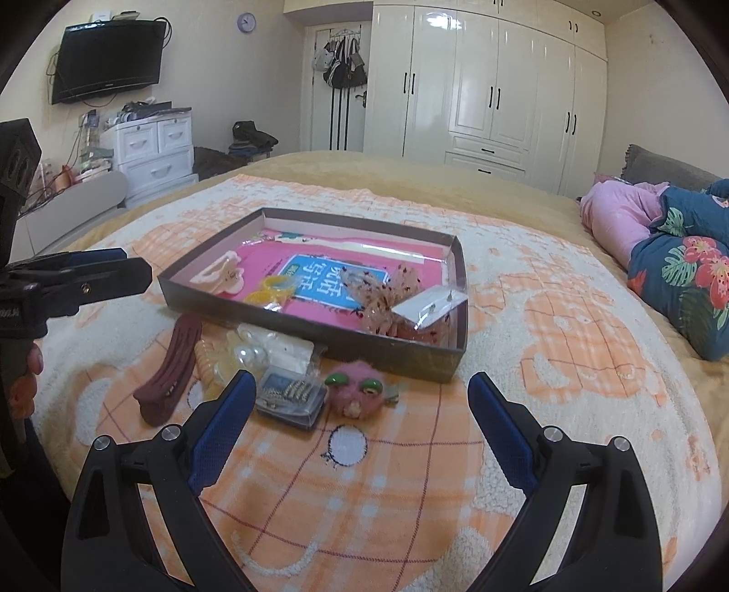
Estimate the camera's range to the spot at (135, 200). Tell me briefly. It's about 105.2 centimetres away.
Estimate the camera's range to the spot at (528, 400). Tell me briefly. It's about 18.5 centimetres away.
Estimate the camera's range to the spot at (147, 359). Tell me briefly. It's about 19.1 centimetres away.
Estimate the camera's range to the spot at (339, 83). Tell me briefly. It's about 248.6 centimetres away.
